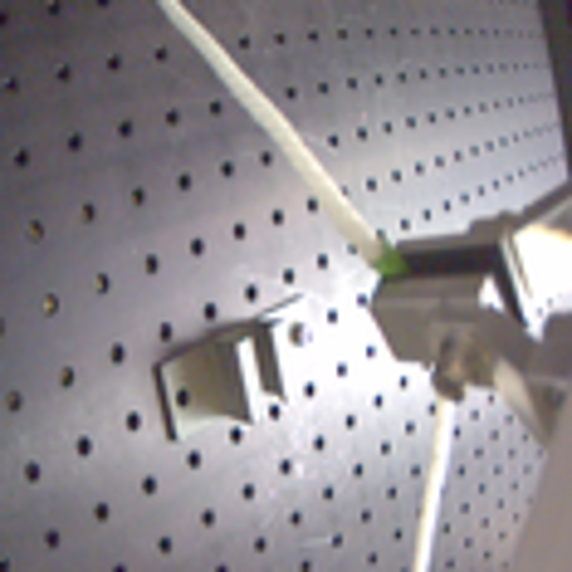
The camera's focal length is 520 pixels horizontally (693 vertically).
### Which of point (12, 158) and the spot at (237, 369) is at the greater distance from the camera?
the spot at (237, 369)

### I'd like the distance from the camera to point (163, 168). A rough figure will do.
about 23 centimeters

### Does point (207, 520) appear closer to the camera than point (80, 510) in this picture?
no

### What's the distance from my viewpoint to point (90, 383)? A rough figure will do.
about 21 centimeters

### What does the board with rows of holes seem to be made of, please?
It appears to be metal.

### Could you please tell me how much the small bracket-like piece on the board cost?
I'm sorry, but the photo doesn't show what that piece cost.

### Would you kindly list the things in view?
I can see a grey board full of holes, a small bracket-like piece, a whitish cable with a green end held by a gripper, and another pale cable or rod below it.

